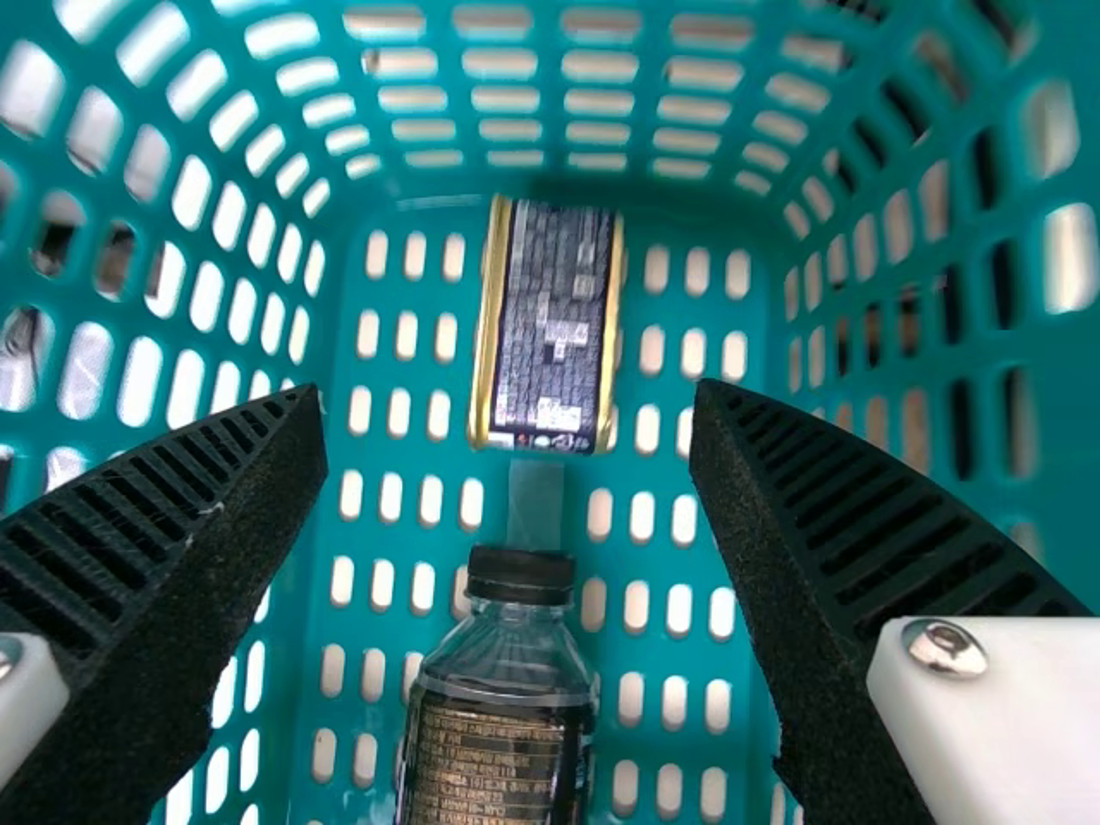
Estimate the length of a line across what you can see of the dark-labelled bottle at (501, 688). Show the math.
Real size ≈ 6.2 cm
Endpoints: (413, 682), (595, 696)
Size in the image = √((595 - 413)² + (696 - 682)²) = 183 px
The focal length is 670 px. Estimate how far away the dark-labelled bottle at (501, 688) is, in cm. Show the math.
Distance from the camera = focal length × real size / size in the image = 670 × 6.2 / 183 = 22.7 cm
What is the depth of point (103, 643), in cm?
7.2
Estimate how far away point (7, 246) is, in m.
0.154
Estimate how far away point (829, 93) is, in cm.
21.6
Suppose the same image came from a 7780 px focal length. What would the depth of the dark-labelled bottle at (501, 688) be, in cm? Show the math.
Distance from the camera = focal length × real size / size in the image = 7780 × 6.2 / 183 = 263.6 cm
